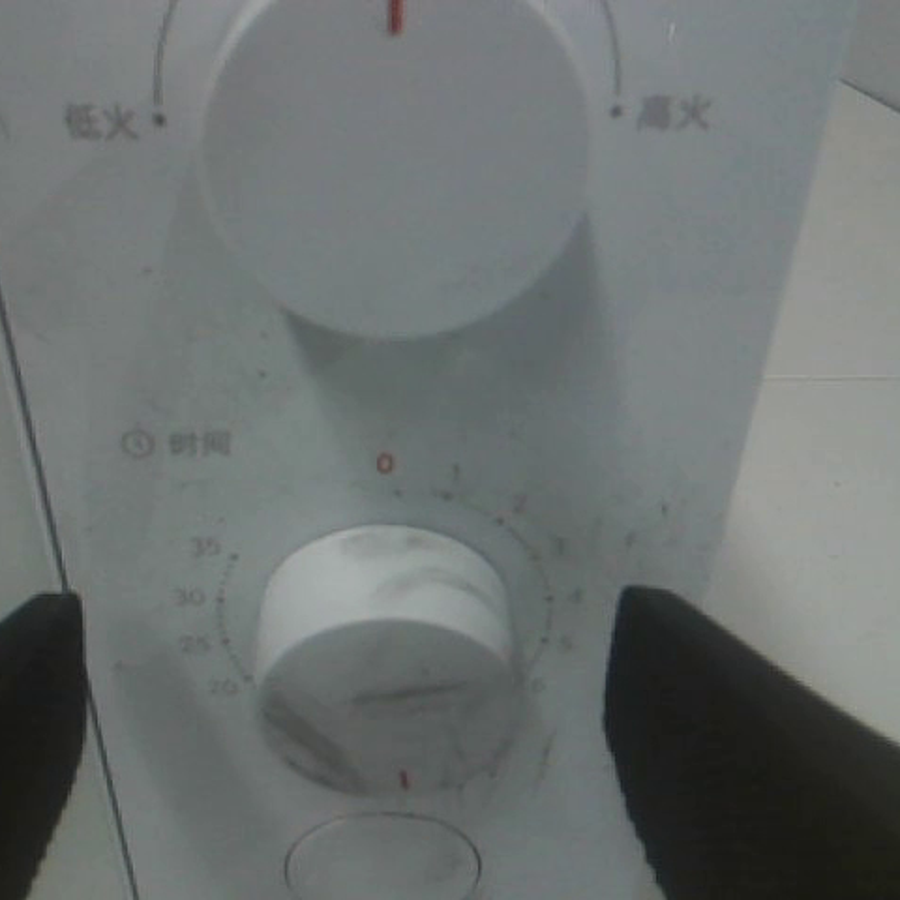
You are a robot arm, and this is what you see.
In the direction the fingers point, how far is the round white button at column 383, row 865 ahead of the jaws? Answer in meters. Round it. Around 0.03 meters forward.
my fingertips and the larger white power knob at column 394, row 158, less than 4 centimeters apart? no
